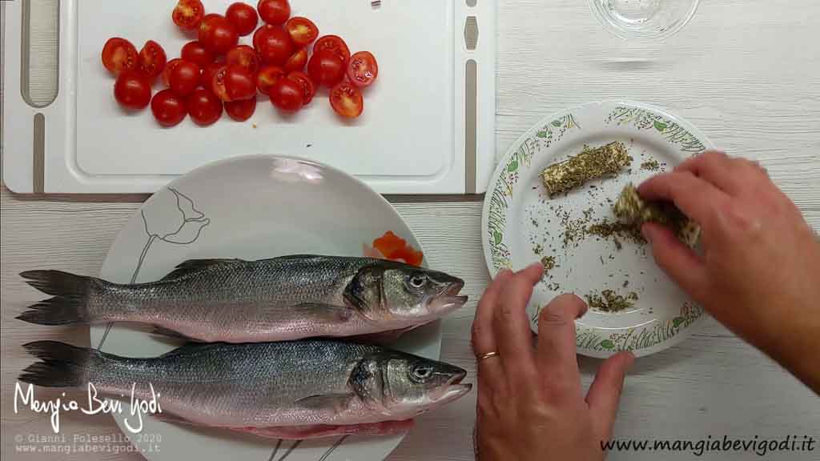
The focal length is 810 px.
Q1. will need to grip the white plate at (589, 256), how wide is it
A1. Around 0.197 m

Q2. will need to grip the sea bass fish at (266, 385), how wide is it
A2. Around 0.066 m

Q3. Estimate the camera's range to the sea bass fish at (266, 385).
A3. Around 0.600 m

